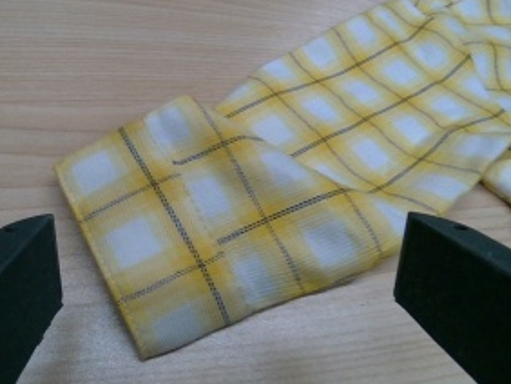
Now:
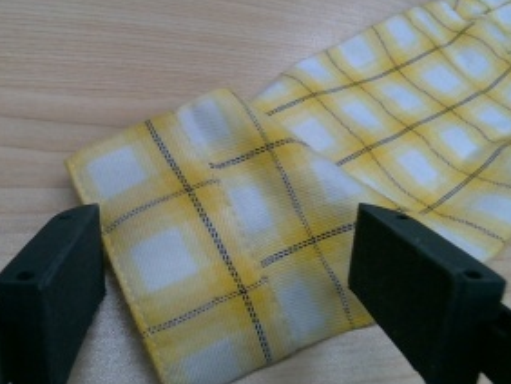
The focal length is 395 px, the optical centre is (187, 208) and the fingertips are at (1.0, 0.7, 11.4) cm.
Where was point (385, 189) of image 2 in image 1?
[338, 174]
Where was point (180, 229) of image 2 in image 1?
[147, 217]
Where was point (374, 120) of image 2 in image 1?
[332, 114]
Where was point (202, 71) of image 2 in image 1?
[177, 78]
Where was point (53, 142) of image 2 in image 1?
[47, 148]
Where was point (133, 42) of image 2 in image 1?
[114, 56]
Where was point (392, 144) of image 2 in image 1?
[347, 134]
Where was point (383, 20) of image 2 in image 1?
[346, 21]
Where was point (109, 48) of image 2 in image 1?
[93, 62]
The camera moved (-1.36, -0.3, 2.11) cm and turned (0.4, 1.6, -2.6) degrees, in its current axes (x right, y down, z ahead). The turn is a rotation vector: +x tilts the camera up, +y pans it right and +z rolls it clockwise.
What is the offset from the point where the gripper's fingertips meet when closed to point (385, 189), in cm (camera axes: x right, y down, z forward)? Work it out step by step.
Match in image 1: (338, 174)
Lens distortion: small
With the camera's turn undone = (338, 174) rotated by (-0.4, -1.6, 2.6) degrees = (327, 184)
Disparity in x = 327 - 385 = -58 px
Pixels from centre = 327 - 187 = 140 px
Depth = (focal length · move right - pixels from centre · move ahead) / disparity = (395 · (-1.36) - 140 · 2.11) / (-58) = (-537.2 - 295.4) / (-58) = -832.6 / (-58) = 14.4 cm
Right of the camera = (x - centre x) · depth / focal length = (385 - 187) · 14.4 / 395 = 7.2 cm
Down from the camera = (y - centre y) · depth / focal length = (189 - 208) · 14.4 / 395 = -0.7 cm
From the fingertips = (right, down, depth) - fingertips = (7.2, -0.7, 14.4) - (1.0, 0.7, 11.4) = (6.2, -1.4, 3.0) cm
Would the fingertips close on that exact spot? no
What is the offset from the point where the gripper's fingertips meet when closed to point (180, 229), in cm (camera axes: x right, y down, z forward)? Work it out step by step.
Match in image 1: (147, 217)
Lens distortion: small
With the camera's turn undone = (147, 217) rotated by (-0.4, -1.6, 2.6) degrees = (135, 218)
Disparity in x = 135 - 180 = -45 px
Pixels from centre = 135 - 187 = -52 px
Depth = (focal length · move right - pixels from centre · move ahead) / disparity = (395 · (-1.36) - (-52) · 2.11) / (-45) = (-537.2 - (-109.72)) / (-45) = -427.48 / (-45) = 9.5 cm
Right of the camera = (x - centre x) · depth / focal length = (180 - 187) · 9.5 / 395 = -0.2 cm
Down from the camera = (y - centre y) · depth / focal length = (229 - 208) · 9.5 / 395 = 0.5 cm
From the fingertips = (right, down, depth) - fingertips = (-0.2, 0.5, 9.5) - (1.0, 0.7, 11.4) = (-1.2, -0.2, -1.9) cm
Would the fingertips close on that exact spot? yes
